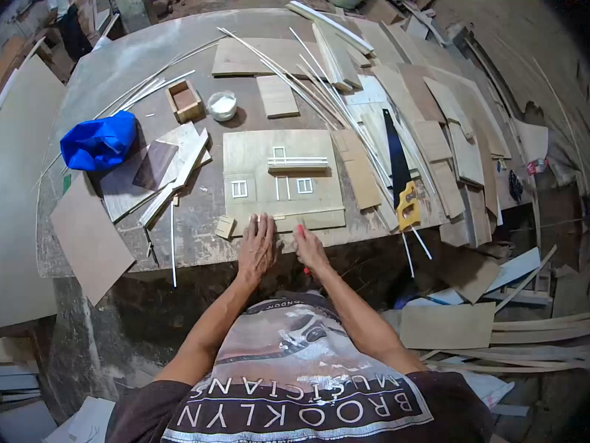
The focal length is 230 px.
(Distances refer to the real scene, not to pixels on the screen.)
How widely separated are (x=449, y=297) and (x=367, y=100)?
143.9 cm

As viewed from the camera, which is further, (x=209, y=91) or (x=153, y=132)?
(x=209, y=91)

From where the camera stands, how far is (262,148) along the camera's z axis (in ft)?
2.072

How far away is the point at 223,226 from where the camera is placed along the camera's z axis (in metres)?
0.585

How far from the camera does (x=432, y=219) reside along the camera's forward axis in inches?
28.76

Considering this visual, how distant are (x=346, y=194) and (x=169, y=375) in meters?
0.624

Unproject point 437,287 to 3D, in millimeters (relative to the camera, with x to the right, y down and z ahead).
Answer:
(1056, 470, 1375)

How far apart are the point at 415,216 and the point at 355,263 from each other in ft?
2.816

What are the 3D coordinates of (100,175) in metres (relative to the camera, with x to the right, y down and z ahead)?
(-0.613, -0.154, 0.514)

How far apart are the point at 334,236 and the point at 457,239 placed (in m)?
0.540

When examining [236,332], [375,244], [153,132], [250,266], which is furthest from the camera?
[375,244]

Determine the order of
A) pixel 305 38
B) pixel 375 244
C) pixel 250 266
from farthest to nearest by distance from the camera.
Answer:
1. pixel 375 244
2. pixel 305 38
3. pixel 250 266

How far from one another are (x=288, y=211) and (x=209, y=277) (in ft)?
3.066

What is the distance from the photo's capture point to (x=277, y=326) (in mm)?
371

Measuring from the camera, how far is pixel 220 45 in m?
0.664

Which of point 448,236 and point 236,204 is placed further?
point 448,236

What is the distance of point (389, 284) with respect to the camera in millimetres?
1482

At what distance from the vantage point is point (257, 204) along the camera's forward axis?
61.2 cm

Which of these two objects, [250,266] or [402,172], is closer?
[250,266]

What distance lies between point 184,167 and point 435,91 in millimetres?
1084

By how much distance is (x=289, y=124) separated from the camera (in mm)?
675

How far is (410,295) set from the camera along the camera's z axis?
1444 mm

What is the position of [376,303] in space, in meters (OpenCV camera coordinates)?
(0.605, 0.593, 1.508)
